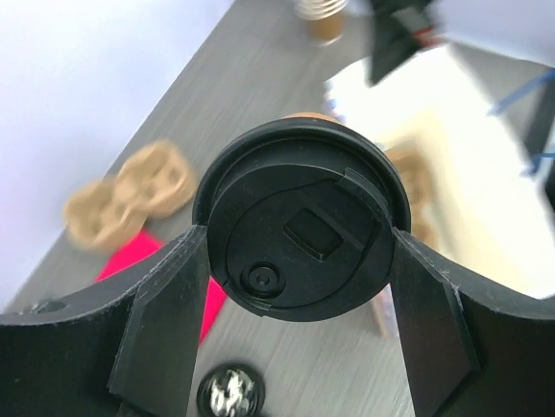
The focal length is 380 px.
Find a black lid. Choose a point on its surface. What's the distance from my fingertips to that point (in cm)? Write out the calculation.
Where the fingertips would meet: pixel (299, 234), depth ≈ 14.9 cm
Black lid: pixel (301, 201), depth ≈ 13.5 cm
Forward = object depth − fingertip depth = 13.5 − 14.9 = -1.4 cm
Right of the fingertips ≈ 0.1 cm
Down from the fingertips ≈ -1.4 cm
Total distance = √(forward² + right² + down²) = √((-1.4)² + 0.1² + (-1.4)²) = 2.0 cm
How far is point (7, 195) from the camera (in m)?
0.602
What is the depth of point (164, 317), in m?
0.096
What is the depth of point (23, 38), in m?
0.535
